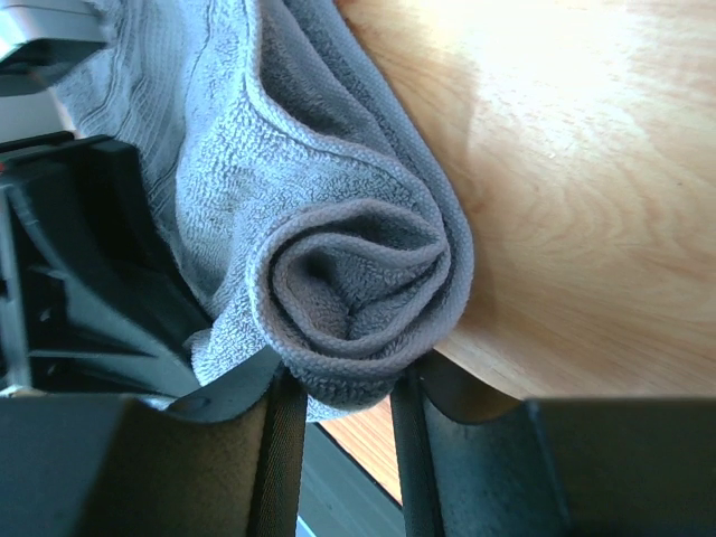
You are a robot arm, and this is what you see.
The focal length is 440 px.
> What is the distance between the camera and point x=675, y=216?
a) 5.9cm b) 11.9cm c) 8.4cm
c
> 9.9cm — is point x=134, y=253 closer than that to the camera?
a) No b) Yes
a
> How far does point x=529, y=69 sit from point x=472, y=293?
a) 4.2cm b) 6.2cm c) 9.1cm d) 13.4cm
b
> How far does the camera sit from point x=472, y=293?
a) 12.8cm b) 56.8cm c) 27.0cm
a
